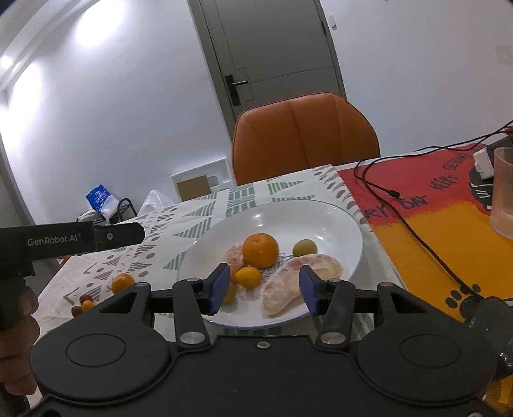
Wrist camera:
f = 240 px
Prompt: I want to know how far the yellow-green fruit located at <305, 246> is from the camera.
Response: 10.0 inches

Prompt: gripper aperture needed for the orange located at <260, 251>?
Response: 1.6 inches

Prompt: Could you estimate how far the plate is from the camera?
Response: 12.3 inches

Prompt: the depth at the orange located at <260, 251>?
Response: 10.1 inches

